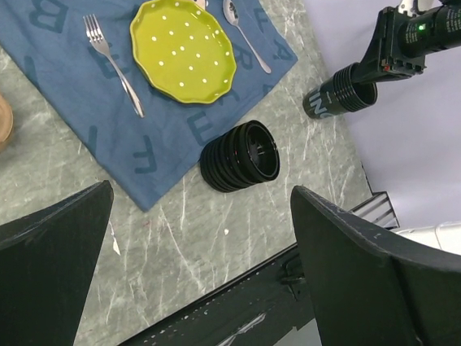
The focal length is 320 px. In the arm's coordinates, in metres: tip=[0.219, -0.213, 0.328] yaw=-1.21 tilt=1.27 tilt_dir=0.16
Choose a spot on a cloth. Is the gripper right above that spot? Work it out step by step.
Cloth: at (32, 0)
Spot straight below the gripper: (73, 232)
Error right in the picture ≈ -0.101 m
Error up in the picture ≈ 0.303 m
Picture right, in the arm's axes = (cos(yaw), sin(yaw)) = (cos(-1.21), sin(-1.21)) = (0.353, -0.936)
Picture up, in the arm's axes = (-sin(yaw), cos(yaw)) = (0.936, 0.353)
Move = error right × picture right + error up × picture up = -0.101 × (0.353, -0.936) + 0.303 × (0.936, 0.353) = (0.248, 0.201) m
New position = tip + move = (0.219, -0.213) + (0.248, 0.201) = (0.467, -0.012) m
Distance to move = √(0.248² + 0.201²) = 0.319 m
Lined up (within 0.02 m)? 0.319 ≥ 0.02, so no
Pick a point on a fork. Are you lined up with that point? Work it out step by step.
Fork: at (93, 30)
Spot straight below the gripper: (73, 232)
Error right in the picture ≈ -0.017 m, after correcting for the viewing angle (in raw pixels, the point is right of the landing spot)
Error up in the picture ≈ 0.291 m
Picture right, in the arm's axes = (cos(yaw), sin(yaw)) = (cos(-1.21), sin(-1.21)) = (0.353, -0.936)
Picture up, in the arm's axes = (-sin(yaw), cos(yaw)) = (0.936, 0.353)
Move = error right × picture right + error up × picture up = -0.017 × (0.353, -0.936) + 0.291 × (0.936, 0.353) = (0.266, 0.119) m
New position = tip + move = (0.219, -0.213) + (0.266, 0.119) = (0.485, -0.094) m
Distance to move = √(0.266² + 0.119²) = 0.291 m
Lined up (within 0.02 m)? 0.291 ≥ 0.02, so no
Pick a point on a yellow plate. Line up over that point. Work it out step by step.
Yellow plate: at (182, 48)
Spot straight below the gripper: (73, 232)
Error right in the picture ≈ 0.127 m
Error up in the picture ≈ 0.314 m
Picture right, in the arm's axes = (cos(yaw), sin(yaw)) = (cos(-1.21), sin(-1.21)) = (0.353, -0.936)
Picture up, in the arm's axes = (-sin(yaw), cos(yaw)) = (0.936, 0.353)
Move = error right × picture right + error up × picture up = 0.127 × (0.353, -0.936) + 0.314 × (0.936, 0.353) = (0.339, -0.008) m
New position = tip + move = (0.219, -0.213) + (0.339, -0.008) = (0.558, -0.221) m
Distance to move = √(0.339² + (-0.008)²) = 0.339 m
Lined up already (within 0.02 m)? 0.339 ≥ 0.02, so no
